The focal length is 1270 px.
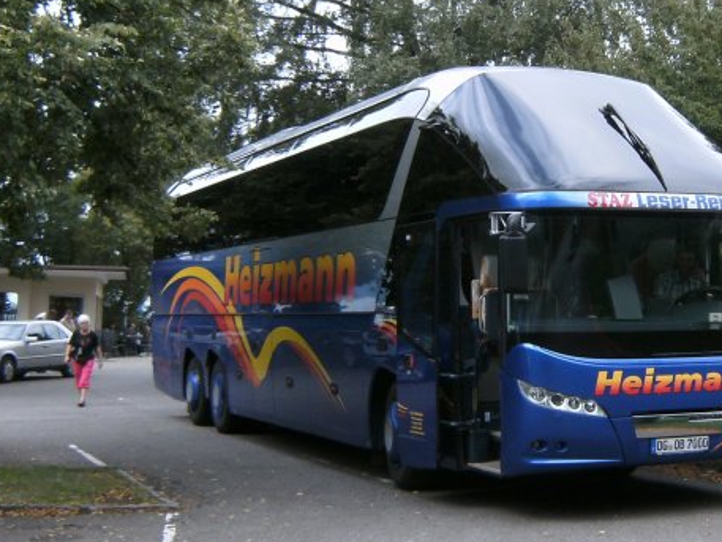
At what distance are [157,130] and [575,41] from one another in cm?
1149

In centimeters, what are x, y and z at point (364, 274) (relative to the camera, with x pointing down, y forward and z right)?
(3, 1376, 4)

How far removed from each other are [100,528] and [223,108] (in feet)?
50.7

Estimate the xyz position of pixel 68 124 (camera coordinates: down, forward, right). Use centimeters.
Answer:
(-134, 1184, -263)

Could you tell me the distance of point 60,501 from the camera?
1248 centimetres

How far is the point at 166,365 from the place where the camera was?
23148 mm

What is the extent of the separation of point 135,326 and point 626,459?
64.6 metres

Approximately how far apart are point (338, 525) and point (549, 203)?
11.1 ft

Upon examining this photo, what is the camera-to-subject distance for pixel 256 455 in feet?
56.6

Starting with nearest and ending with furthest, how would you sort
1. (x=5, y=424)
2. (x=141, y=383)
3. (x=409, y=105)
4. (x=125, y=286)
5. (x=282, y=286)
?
(x=409, y=105) → (x=282, y=286) → (x=5, y=424) → (x=141, y=383) → (x=125, y=286)

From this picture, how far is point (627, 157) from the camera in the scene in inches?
442

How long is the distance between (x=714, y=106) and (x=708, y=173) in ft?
18.3

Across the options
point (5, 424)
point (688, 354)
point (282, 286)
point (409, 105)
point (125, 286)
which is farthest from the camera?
point (125, 286)

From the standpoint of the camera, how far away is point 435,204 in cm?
1215

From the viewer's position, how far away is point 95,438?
1993cm

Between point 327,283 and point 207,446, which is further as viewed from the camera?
point 207,446

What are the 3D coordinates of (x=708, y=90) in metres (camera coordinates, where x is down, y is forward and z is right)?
(-2.46, 16.96, 4.74)

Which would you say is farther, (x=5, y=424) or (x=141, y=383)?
(x=141, y=383)

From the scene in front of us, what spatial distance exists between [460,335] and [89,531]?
11.9ft

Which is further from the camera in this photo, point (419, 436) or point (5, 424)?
point (5, 424)

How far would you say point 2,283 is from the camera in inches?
2226

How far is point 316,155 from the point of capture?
15.6 meters

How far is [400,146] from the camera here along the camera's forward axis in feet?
43.0
